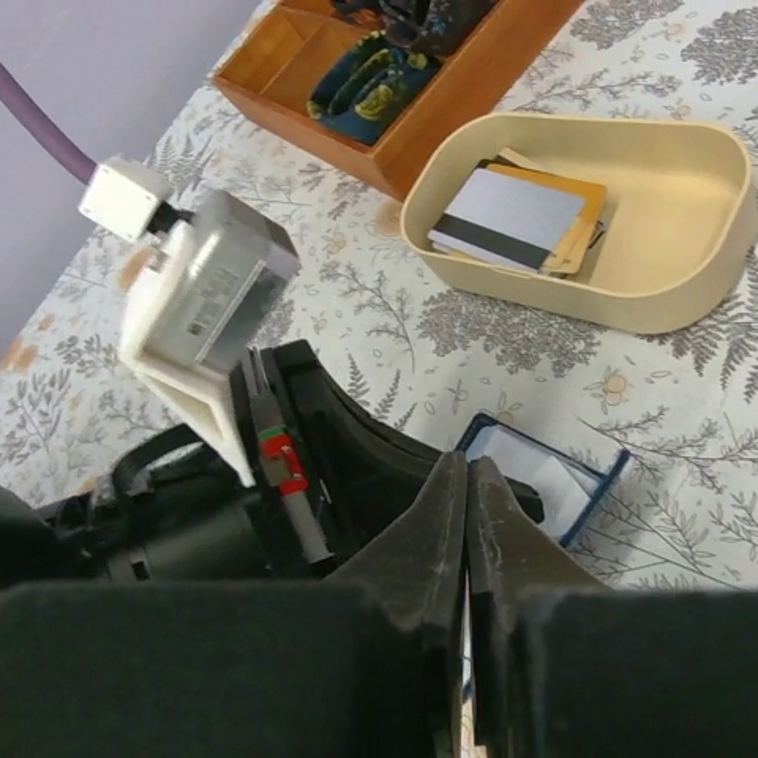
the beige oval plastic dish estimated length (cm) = 19.4
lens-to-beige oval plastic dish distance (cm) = 36.0
